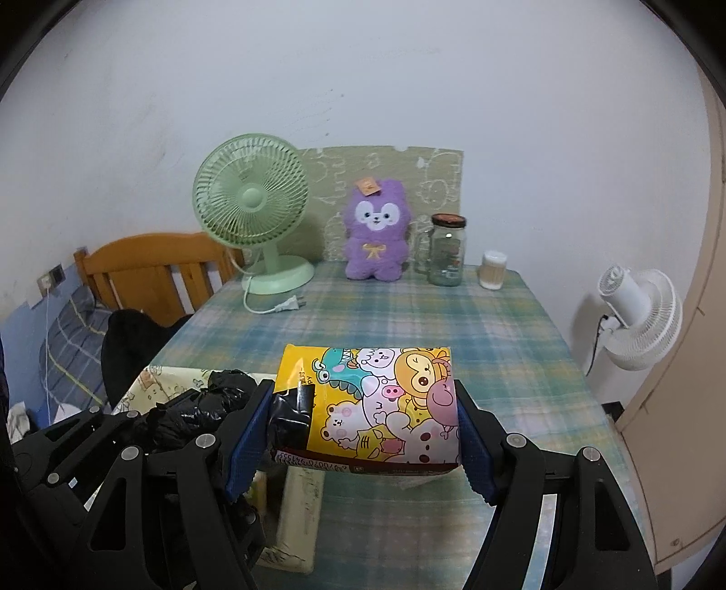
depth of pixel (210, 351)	41 centimetres
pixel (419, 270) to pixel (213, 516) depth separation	59 centimetres
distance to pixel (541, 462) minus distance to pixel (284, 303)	-44 centimetres
